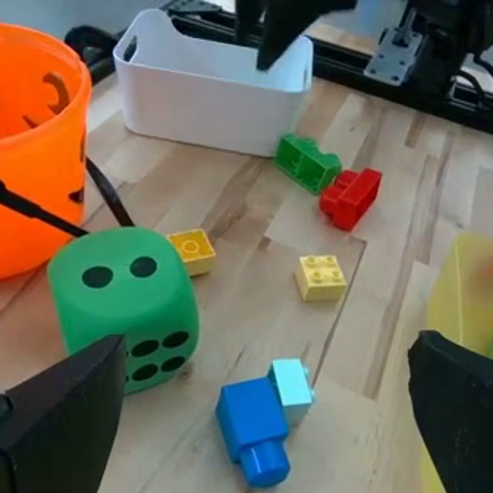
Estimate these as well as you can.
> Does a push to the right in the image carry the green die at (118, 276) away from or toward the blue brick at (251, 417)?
toward
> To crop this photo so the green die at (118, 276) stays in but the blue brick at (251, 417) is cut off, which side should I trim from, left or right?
right
